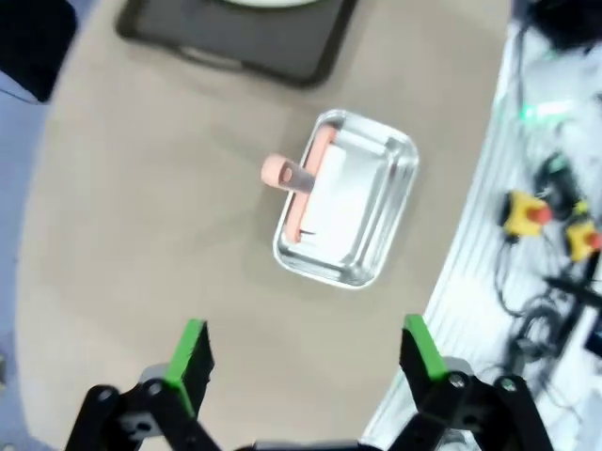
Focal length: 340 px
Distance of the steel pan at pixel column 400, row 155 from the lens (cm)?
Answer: Roughly 39.7 cm from the viewpoint.
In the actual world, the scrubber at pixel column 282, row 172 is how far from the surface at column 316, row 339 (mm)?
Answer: Close to 275 mm.
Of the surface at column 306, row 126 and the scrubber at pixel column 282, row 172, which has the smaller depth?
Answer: The scrubber at pixel column 282, row 172 is closer to the camera.
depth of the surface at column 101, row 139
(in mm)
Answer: Maybe 378 mm.
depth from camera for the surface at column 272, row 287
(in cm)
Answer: About 43.3 cm.
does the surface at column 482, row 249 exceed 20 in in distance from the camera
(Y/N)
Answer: Y
